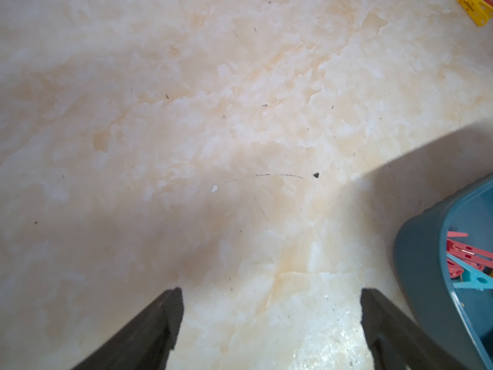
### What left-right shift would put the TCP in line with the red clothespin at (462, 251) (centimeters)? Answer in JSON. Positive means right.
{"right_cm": 18.7}

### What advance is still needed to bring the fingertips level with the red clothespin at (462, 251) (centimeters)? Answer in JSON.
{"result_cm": 8.6}

